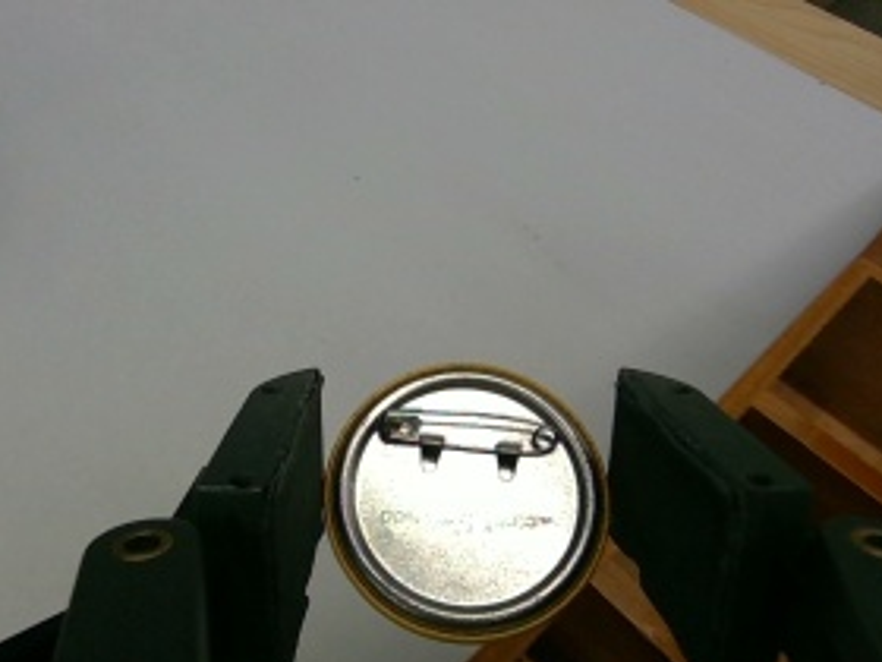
Would you mind estimating how wide the round pin badge at [467, 499] is?
=> Around 3.6 centimeters across.
What is the depth value of the round pin badge at [467, 499]?
=> The camera is 9.0 centimeters from the round pin badge at [467, 499].
